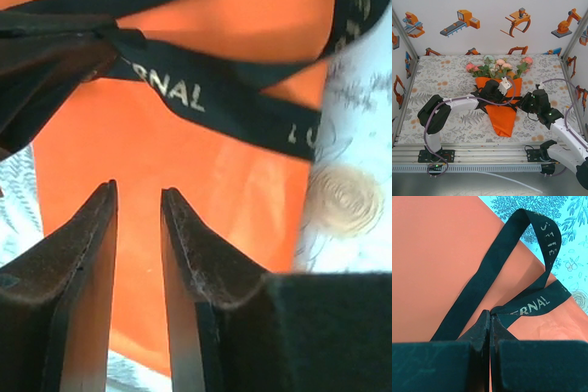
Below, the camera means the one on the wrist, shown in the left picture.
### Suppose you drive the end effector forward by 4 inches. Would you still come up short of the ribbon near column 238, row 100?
nope

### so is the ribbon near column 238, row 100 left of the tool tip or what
nope

